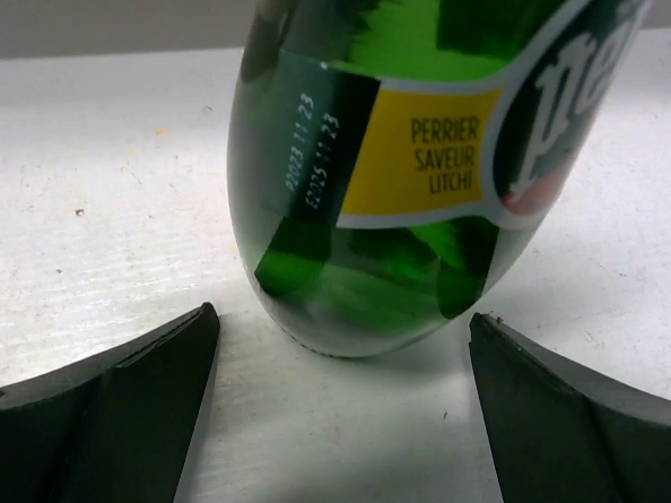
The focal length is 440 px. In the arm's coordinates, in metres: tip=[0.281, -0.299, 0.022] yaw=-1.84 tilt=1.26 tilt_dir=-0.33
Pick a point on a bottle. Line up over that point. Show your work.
Bottle: at (410, 129)
Going straight down, the gripper lands at: (342, 321)
Offset right in the picture ≈ -0.003 m
Offset up in the picture ≈ 0.006 m
Picture right, in the arm's axes = (cos(yaw), sin(yaw)) = (cos(-1.84), sin(-1.84)) = (-0.266, -0.964)
Picture up, in the arm's axes = (-sin(yaw), cos(yaw)) = (0.964, -0.266)
Move = offset right * picture right + offset up * picture up = -0.003 * (-0.266, -0.964) + 0.006 * (0.964, -0.266) = (0.007, 0.001) m
Target = tip + move = (0.281, -0.299) + (0.007, 0.001) = (0.288, -0.298) m
Distance to move = sqrt(0.007^2 + 0.001^2) = 0.007 m
Already lined up (within 0.02 m)? 0.007 < 0.02, so yes
